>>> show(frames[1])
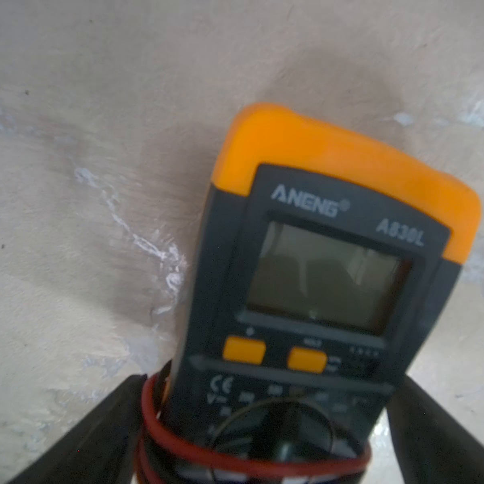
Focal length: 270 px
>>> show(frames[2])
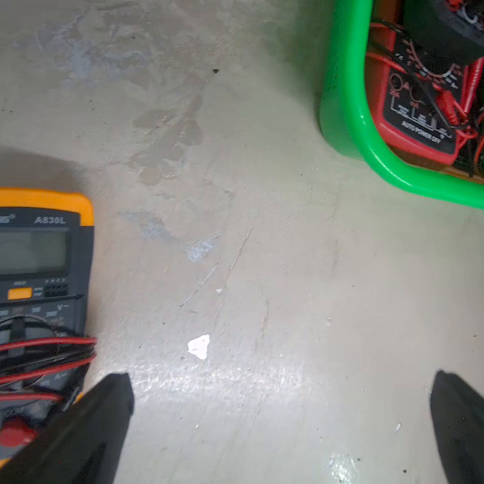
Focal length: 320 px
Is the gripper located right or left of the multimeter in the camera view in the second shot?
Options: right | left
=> right
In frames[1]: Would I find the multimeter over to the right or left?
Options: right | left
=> right
